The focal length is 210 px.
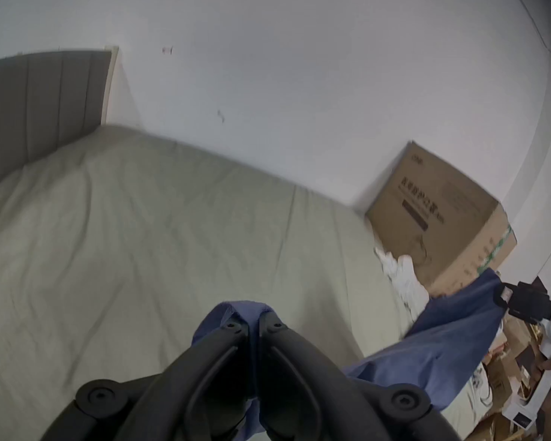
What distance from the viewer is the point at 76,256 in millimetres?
279

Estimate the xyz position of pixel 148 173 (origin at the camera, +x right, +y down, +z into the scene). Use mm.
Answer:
(-399, -153, 583)

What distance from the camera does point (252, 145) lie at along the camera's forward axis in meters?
0.947

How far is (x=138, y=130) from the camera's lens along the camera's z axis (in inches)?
32.09

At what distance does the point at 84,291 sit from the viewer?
247mm

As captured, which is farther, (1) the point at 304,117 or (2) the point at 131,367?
(1) the point at 304,117

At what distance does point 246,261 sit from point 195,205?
0.222m

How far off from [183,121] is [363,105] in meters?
0.837

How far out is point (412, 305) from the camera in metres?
0.614

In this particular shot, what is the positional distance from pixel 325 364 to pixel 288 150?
99.0cm

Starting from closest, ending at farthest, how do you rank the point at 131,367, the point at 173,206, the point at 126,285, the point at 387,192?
1. the point at 131,367
2. the point at 126,285
3. the point at 173,206
4. the point at 387,192

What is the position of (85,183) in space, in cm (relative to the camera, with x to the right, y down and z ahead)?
(-51.4, -10.5, 41.8)

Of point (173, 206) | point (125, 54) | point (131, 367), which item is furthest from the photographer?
point (125, 54)

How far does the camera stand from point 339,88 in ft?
2.663

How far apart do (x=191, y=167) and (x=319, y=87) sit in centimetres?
64.2

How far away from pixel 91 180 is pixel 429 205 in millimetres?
1238

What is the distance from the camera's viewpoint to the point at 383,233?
40.22 inches

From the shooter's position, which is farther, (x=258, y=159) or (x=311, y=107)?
(x=258, y=159)

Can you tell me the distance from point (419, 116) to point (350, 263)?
87.8 cm

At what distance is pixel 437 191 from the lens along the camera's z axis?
0.759 metres

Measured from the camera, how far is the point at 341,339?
420 mm

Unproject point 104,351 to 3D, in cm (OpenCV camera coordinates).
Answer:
(-24.4, 19.3, 20.0)

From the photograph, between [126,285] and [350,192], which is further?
[350,192]
